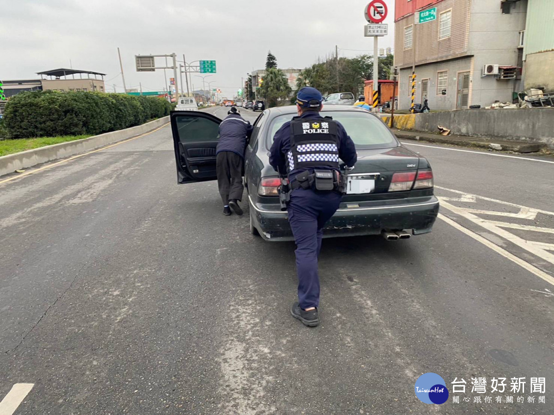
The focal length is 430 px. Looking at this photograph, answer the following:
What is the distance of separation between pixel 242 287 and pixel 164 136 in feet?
59.6

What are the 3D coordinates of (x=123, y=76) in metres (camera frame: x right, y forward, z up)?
(-22.48, 62.94, 19.11)

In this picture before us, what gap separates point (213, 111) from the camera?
6234 centimetres

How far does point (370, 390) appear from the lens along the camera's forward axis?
2445 mm

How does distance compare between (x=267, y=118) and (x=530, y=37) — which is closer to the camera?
(x=267, y=118)

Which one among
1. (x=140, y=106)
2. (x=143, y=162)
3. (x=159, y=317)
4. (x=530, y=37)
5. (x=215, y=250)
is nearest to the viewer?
(x=159, y=317)

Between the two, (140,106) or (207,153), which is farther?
(140,106)

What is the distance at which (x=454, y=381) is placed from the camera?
2518 mm

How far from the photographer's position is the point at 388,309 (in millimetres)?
3344

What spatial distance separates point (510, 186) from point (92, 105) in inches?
636

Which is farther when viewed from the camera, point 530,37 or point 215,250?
point 530,37

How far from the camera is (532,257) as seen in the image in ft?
14.0

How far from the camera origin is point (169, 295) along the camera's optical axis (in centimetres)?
366

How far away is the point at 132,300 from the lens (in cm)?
360

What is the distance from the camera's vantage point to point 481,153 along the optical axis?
1154 centimetres

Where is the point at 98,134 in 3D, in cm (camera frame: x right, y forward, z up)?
(-809, 1955, 332)

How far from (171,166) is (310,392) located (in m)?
9.13

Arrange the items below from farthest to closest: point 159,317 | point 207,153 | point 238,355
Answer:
point 207,153, point 159,317, point 238,355

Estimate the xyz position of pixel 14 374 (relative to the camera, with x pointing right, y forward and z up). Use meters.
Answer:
(-1.63, 2.67, -1.04)

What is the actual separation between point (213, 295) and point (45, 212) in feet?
13.8

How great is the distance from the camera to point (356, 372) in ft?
8.55

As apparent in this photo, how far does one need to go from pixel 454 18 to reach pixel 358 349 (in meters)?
25.8

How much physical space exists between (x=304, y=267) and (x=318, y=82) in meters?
54.8
